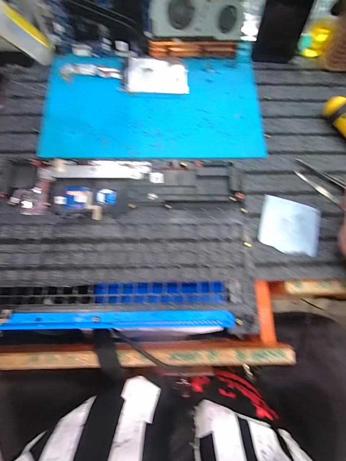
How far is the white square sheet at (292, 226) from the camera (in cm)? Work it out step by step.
Endpoints: (259, 222), (319, 231)
Actual size ≈ 8.7 cm
Size in the image = sqrt((319 - 259)^2 + (231 - 222)^2) = 61 px
Focal length ≈ 240 px
Depth = focal length * actual size / size in the image = 240 * 8.7 / 61 = 34.2 cm
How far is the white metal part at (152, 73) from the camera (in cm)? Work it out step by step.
Endpoints: (123, 74), (187, 76)
Actual size ≈ 10.9 cm
Size in the image = sqrt((187 - 123)^2 + (76 - 74)^2) = 64 px
Depth = focal length * actual size / size in the image = 240 * 10.9 / 64 = 40.9 cm
